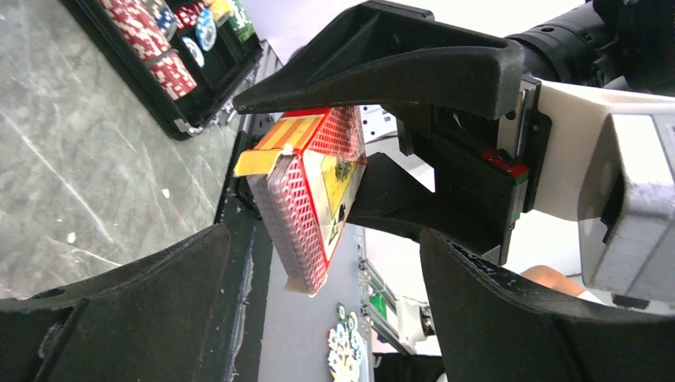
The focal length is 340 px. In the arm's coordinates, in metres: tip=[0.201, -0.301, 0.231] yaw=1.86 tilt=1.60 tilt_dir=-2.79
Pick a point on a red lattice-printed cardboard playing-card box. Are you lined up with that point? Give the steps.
Red lattice-printed cardboard playing-card box: at (303, 167)
Where the gripper would land, going straight down: (322, 233)
Offset right in the picture ~ -0.035 m
Offset up in the picture ~ 0.003 m
Picture right, in the arm's axes = (cos(yaw), sin(yaw)) = (cos(1.86), sin(1.86)) = (-0.285, 0.958)
Picture up, in the arm's axes = (-sin(yaw), cos(yaw)) = (-0.958, -0.285)
Move = offset right * picture right + offset up * picture up = -0.035 * (-0.285, 0.958) + 0.003 * (-0.958, -0.285) = (0.007, -0.034) m
New position = tip + move = (0.201, -0.301) + (0.007, -0.034) = (0.208, -0.335) m
Distance to move = sqrt(0.007**2 + (-0.034)**2) = 0.035 m
Lined up (within 0.02 m)? 0.035 >= 0.02, so no
